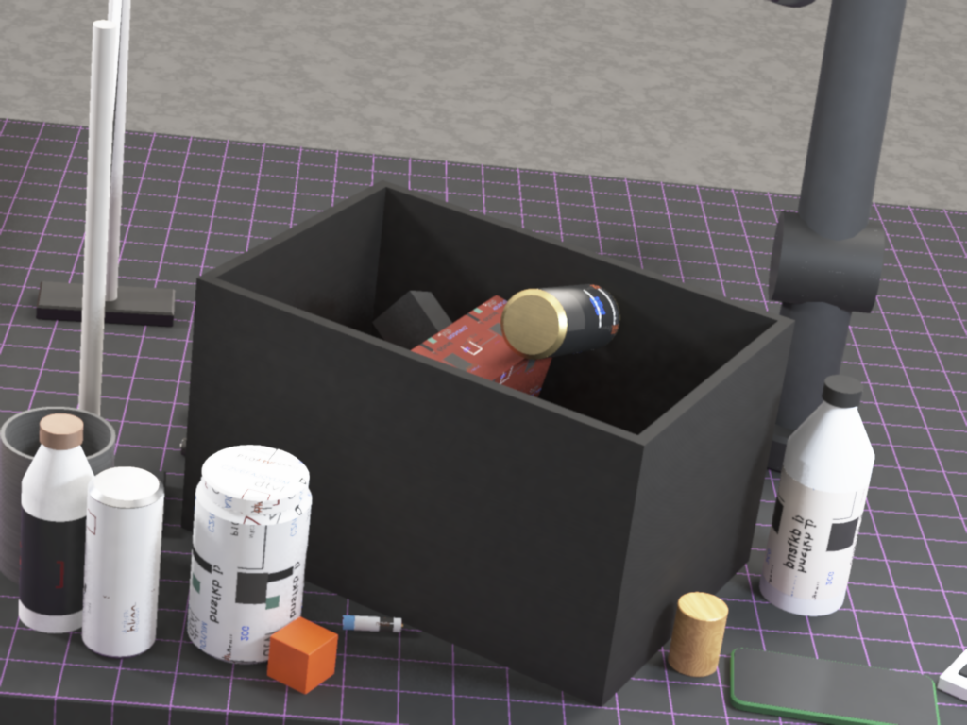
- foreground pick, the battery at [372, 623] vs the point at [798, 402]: the battery at [372, 623]
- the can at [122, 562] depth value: 5.4 feet
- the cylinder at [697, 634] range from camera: 5.7 feet
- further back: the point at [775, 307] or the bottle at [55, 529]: the point at [775, 307]
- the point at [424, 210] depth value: 6.4 feet
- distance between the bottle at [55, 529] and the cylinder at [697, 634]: 1.6 feet
